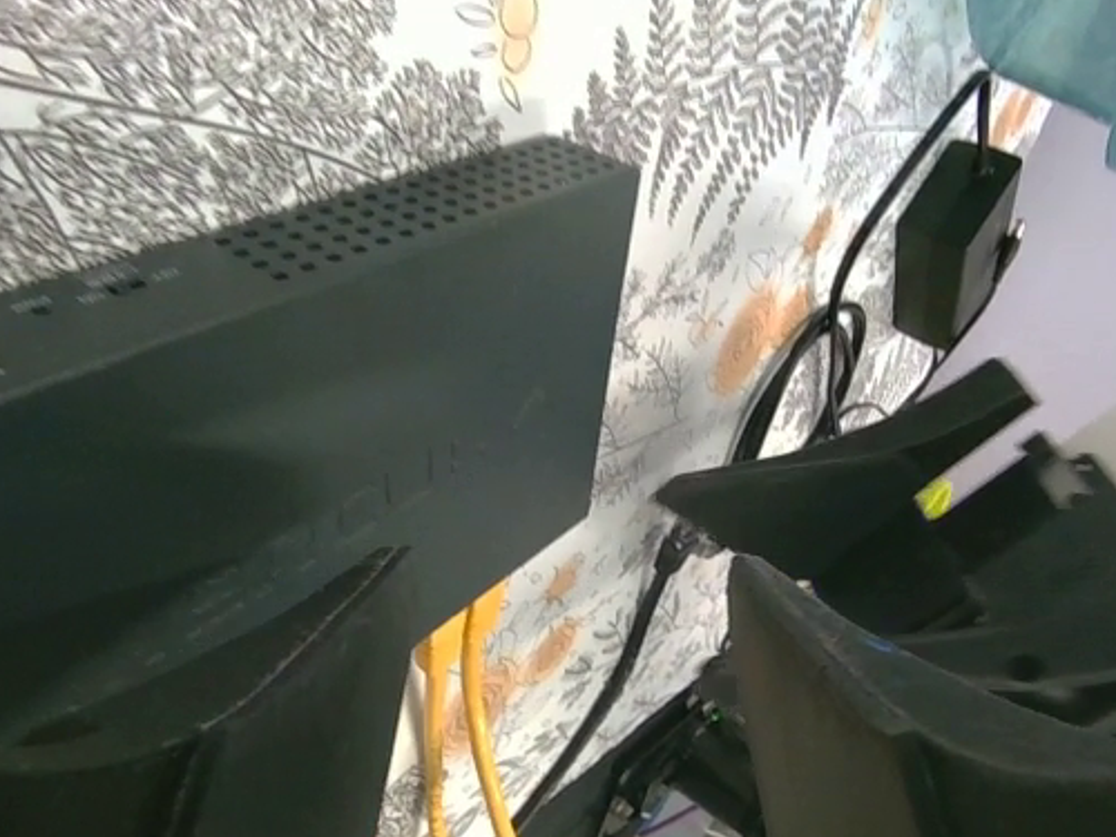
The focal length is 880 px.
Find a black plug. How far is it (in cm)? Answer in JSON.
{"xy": [958, 242], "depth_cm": 41.8}
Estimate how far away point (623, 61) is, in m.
0.20
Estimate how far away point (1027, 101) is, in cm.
51.7
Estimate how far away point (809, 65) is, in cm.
27.6
